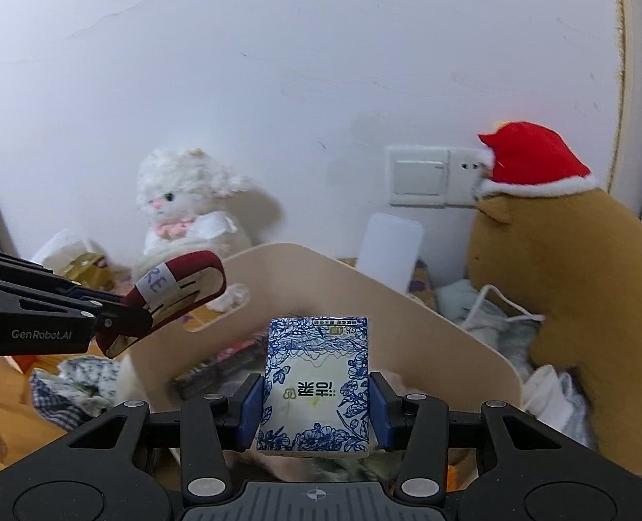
Question: what is distance of the basket at 415,316 to the camera
I need it in centimetres. Say it as you would aloud.
Answer: twenty-eight centimetres

Question: Identify whichever of the spot at pixel 573,407 and the slipper at 182,280 lies farther from the camera.
Answer: the spot at pixel 573,407

Question: In the actual world, the basket at 415,316 is how far from the dark packet at 221,359? I need it in centimetres. Say it as you would aloud.
Answer: twenty centimetres

Question: Would the spot at pixel 204,203 be more than 24 centimetres from the camera in this shot?
Answer: yes

Question: How much distance separates the camera from the dark packet at 221,359? I need it in centimetres. Say it as you would aloud.
Answer: thirty-six centimetres

Question: Say how far the slipper at 182,280 is from the spot at pixel 204,203. I need it in centimetres. Say it as you would aloud.
Answer: twenty-five centimetres

Question: Find the distance between the spot at pixel 192,205 and the camera. I need it in centimetres. Say it as you would aloud.
Answer: forty-three centimetres

